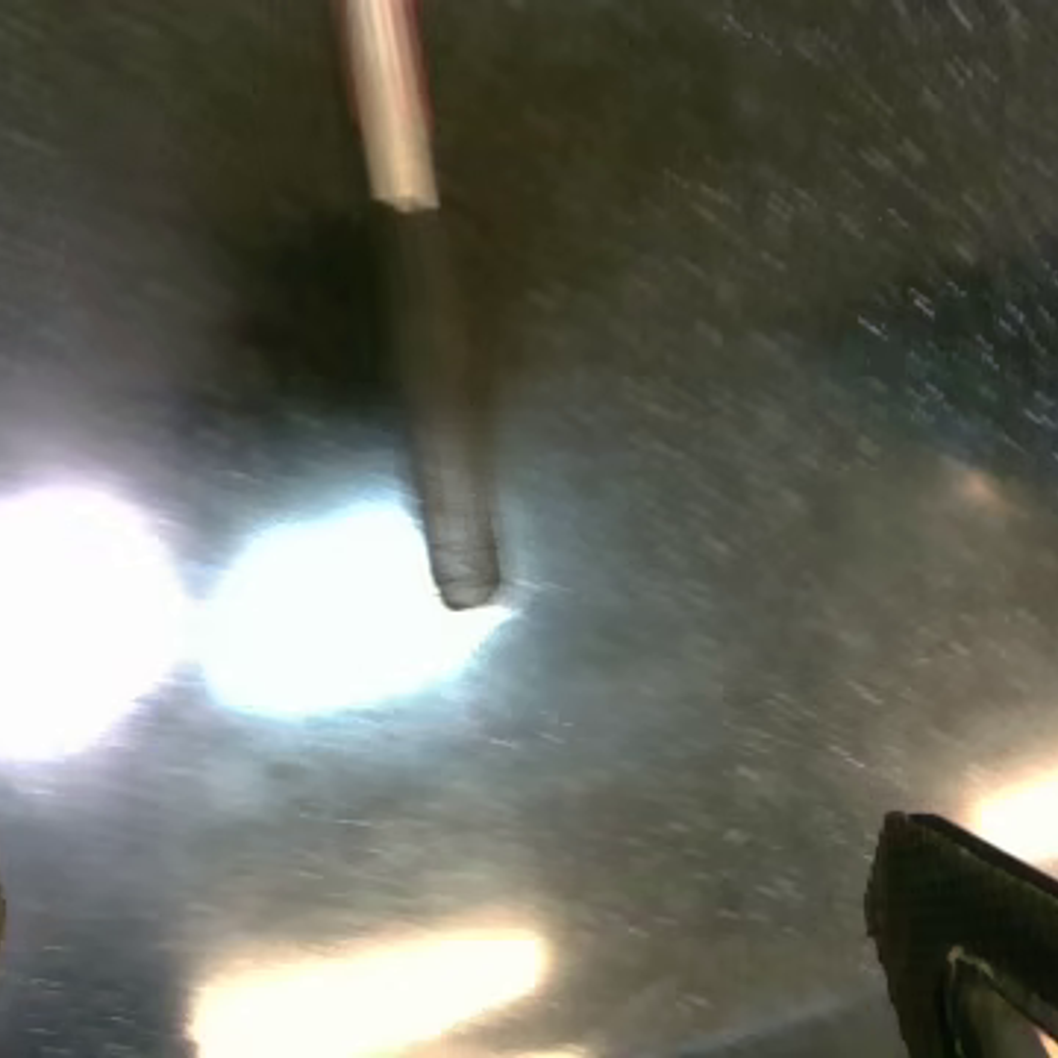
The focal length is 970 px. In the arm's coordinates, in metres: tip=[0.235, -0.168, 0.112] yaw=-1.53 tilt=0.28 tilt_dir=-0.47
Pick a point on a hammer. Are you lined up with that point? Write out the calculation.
Hammer: pixel (442, 412)
Spot straight below the gripper: (373, 558)
Gap right in the image ≈ 0.013 m
Gap up in the image ≈ 0.030 m
Image right, in the arm's axes = (cos(yaw), sin(yaw)) = (cos(-1.53), sin(-1.53)) = (0.041, -0.999)
Image up, in the arm's axes = (-sin(yaw), cos(yaw)) = (0.999, 0.041)
Move = gap right × image right + gap up × image up = 0.013 × (0.041, -0.999) + 0.030 × (0.999, 0.041) = (0.031, -0.012) m
New position = tip + move = (0.235, -0.168) + (0.031, -0.012) = (0.266, -0.180) m
Distance to move = √(0.031² + (-0.012)²) = 0.033 m
Lined up (within 0.02 m)? 0.033 ≥ 0.02, so no
